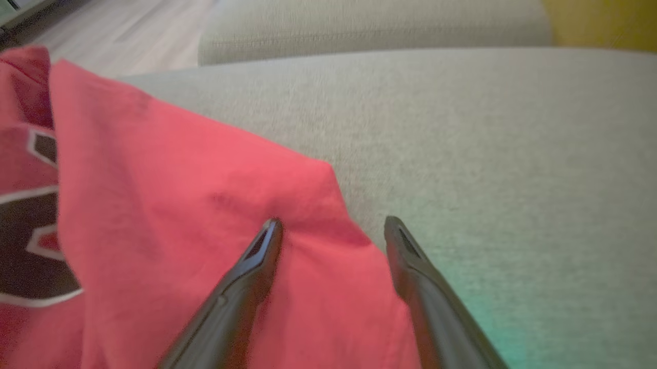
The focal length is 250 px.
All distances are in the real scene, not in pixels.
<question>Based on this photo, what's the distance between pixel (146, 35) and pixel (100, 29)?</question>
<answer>approximately 0.43 metres</answer>
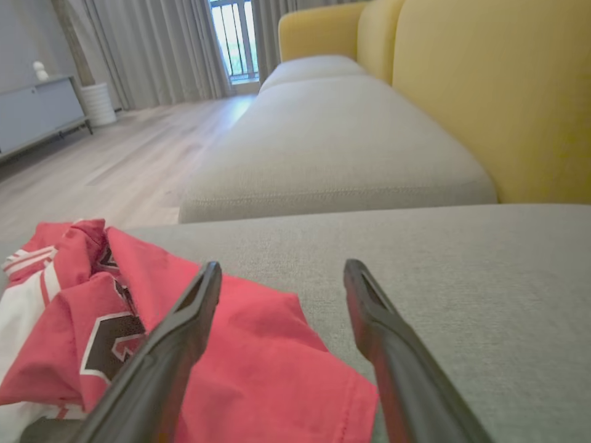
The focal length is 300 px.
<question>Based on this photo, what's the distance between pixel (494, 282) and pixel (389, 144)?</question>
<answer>approximately 0.40 metres</answer>
